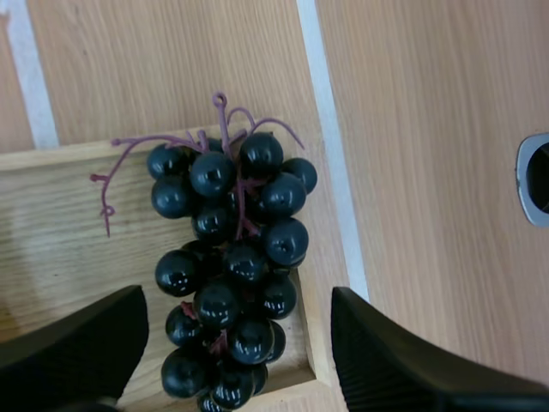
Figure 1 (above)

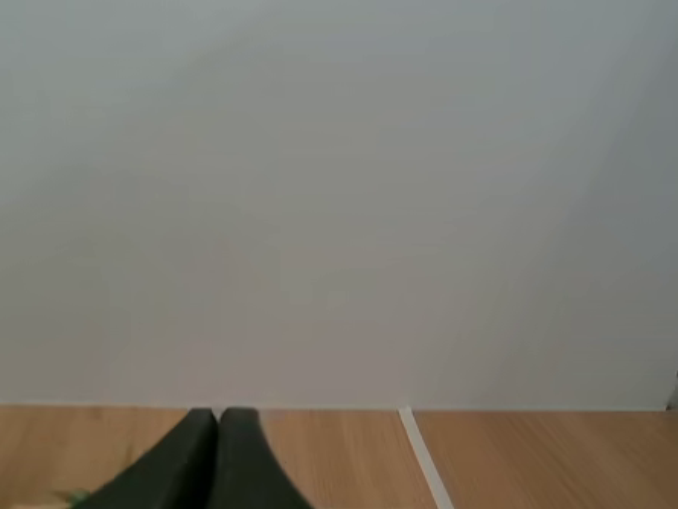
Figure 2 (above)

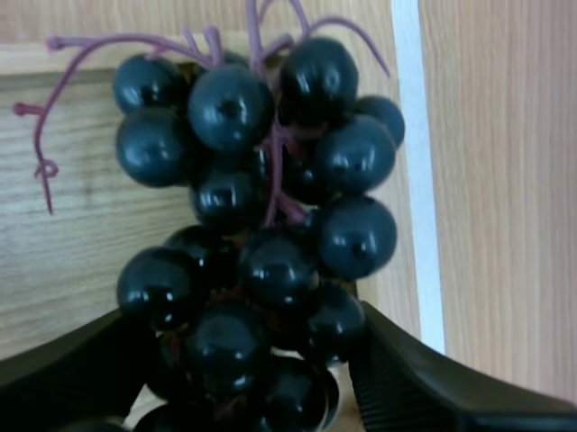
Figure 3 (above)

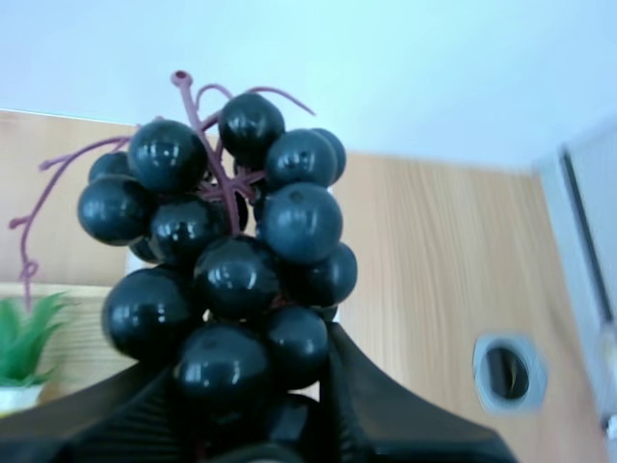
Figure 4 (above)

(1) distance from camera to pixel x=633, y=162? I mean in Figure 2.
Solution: Close to 19.7 inches.
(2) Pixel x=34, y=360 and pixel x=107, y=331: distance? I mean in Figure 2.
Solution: About 2.8 inches, straight-line.
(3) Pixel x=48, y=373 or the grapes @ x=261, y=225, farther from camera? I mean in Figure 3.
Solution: The more distant is the grapes @ x=261, y=225.
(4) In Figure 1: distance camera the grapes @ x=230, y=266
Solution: Roughly 5.8 inches.
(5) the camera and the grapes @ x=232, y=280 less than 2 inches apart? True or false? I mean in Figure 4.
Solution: False
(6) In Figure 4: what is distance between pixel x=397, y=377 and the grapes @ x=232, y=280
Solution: ~10.9 inches
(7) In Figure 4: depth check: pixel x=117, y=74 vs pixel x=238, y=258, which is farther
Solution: The farther one is pixel x=117, y=74.
